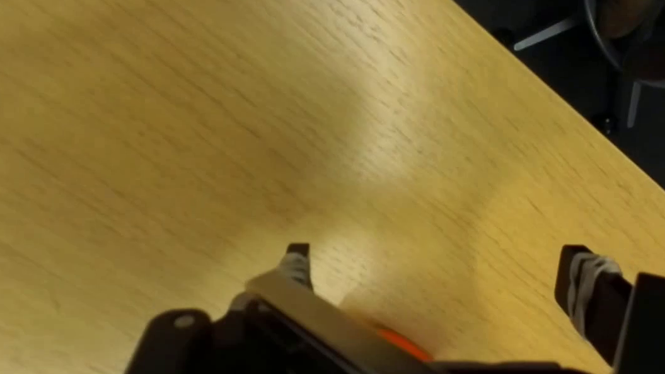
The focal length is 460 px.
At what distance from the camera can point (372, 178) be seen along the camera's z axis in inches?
7.76

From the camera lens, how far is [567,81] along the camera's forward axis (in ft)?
4.465

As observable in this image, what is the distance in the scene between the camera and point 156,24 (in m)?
0.174

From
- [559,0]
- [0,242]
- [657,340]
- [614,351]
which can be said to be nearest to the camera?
[657,340]

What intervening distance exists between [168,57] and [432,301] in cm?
15.2

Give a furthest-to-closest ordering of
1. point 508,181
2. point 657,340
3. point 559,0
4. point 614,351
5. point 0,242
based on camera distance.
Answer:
point 559,0, point 508,181, point 0,242, point 614,351, point 657,340

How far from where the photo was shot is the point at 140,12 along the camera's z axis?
172 millimetres

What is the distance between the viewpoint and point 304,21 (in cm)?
18.2

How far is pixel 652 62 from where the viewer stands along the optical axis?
1.301m

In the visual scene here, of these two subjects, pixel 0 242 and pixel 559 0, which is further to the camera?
pixel 559 0

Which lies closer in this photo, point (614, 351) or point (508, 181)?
point (614, 351)

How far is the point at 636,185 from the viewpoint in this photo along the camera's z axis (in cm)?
22.0

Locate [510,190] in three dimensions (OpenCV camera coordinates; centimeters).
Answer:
(8.2, 0.2, 20.9)

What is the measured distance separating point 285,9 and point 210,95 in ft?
0.144

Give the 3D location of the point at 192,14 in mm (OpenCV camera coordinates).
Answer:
(-52, -64, 175)

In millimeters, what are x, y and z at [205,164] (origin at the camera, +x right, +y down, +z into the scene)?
(-50, -9, 185)

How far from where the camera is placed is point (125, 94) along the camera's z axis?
0.175 metres

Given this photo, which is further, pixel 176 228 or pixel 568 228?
pixel 568 228

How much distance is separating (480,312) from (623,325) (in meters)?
0.123

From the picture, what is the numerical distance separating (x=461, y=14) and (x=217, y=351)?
0.160 m

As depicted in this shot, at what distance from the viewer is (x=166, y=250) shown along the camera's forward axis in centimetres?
18.7

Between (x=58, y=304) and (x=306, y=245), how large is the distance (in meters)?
0.107
